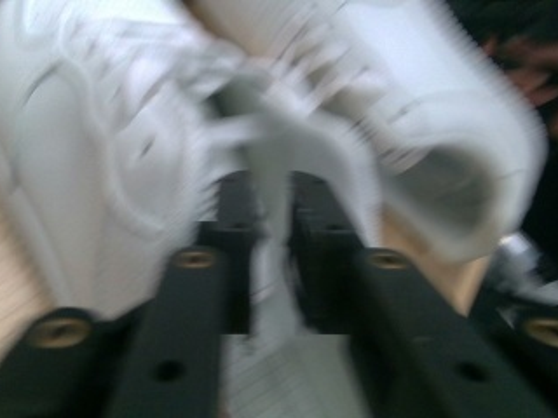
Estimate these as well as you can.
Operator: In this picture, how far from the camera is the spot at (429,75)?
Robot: 21.1 cm
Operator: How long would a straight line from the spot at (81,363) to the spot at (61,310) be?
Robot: 1.3 cm
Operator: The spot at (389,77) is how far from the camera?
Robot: 20.5 cm
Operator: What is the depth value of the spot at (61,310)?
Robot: 6.1 cm
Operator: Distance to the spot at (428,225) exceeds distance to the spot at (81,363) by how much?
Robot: 21.8 cm
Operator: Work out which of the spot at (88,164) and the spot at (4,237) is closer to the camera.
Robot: the spot at (88,164)
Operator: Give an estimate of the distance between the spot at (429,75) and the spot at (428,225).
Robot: 10.5 cm
